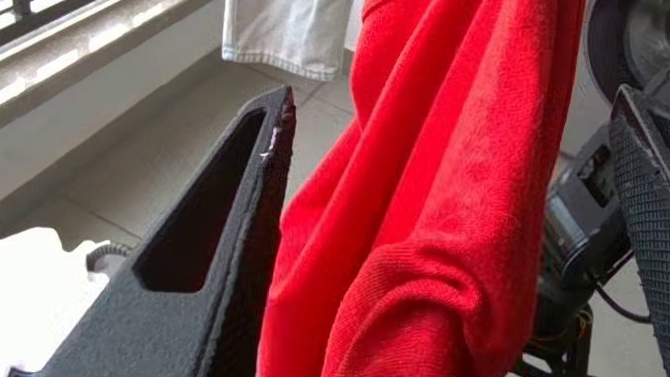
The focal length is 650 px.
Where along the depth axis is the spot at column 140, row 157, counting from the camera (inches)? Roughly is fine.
55 in
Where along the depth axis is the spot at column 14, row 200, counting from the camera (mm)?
1181 mm
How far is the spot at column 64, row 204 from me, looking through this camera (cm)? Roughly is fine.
127 cm
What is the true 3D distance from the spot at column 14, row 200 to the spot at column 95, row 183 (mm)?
168 mm
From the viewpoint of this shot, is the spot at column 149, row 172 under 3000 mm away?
yes
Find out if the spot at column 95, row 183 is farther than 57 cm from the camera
yes
